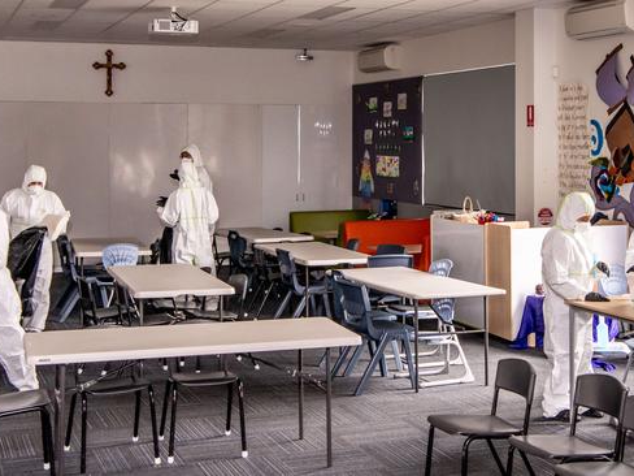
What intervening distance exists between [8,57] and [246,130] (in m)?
3.22

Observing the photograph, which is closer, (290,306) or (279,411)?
(279,411)

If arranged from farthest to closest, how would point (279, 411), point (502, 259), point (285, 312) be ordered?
point (285, 312) → point (502, 259) → point (279, 411)

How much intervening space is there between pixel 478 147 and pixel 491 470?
637 centimetres

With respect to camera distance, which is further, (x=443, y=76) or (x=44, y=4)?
(x=443, y=76)

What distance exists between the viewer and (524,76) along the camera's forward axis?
10435 mm

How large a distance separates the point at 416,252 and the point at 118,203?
492 centimetres

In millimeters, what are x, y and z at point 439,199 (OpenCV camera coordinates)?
(1420, -443, 12667)

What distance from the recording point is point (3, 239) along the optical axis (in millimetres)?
6764

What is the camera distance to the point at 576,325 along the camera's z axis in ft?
22.0

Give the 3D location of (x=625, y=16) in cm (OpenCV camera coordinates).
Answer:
(257, -184, 909)

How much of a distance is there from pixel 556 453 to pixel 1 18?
8542mm

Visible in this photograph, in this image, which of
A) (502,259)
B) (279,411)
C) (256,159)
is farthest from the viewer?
(256,159)

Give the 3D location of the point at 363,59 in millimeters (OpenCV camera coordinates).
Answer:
(607, -2349, 14428)

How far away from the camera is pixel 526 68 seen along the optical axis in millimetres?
10372

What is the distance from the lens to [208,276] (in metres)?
8.22

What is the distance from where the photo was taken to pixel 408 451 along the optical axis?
6.20m

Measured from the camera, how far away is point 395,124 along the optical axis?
1372 centimetres

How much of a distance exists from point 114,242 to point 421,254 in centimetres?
315

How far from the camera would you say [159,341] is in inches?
220

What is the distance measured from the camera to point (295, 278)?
9686 mm

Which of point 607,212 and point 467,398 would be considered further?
point 607,212

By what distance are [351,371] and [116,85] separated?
7.43m
